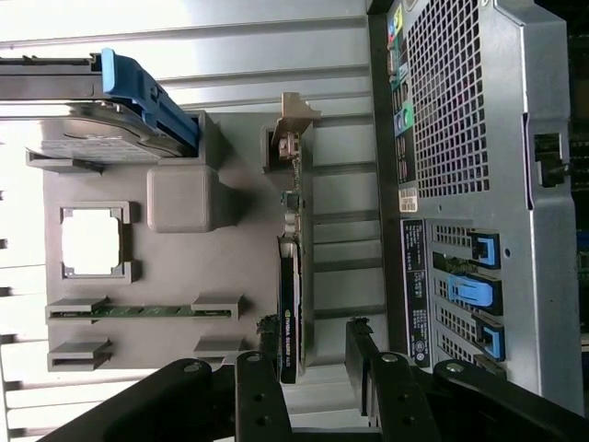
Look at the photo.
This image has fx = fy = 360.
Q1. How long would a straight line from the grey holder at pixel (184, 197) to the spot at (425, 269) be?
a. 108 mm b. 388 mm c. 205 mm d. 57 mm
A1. c.

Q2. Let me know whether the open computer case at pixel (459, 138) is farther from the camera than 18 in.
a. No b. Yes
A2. a.

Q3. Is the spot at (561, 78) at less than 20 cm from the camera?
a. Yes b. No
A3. a.

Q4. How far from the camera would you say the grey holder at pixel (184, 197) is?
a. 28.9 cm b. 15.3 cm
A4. b.

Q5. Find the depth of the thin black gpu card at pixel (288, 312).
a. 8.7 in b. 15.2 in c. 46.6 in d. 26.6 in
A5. a.

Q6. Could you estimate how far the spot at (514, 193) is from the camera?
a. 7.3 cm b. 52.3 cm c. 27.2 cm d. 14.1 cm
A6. d.

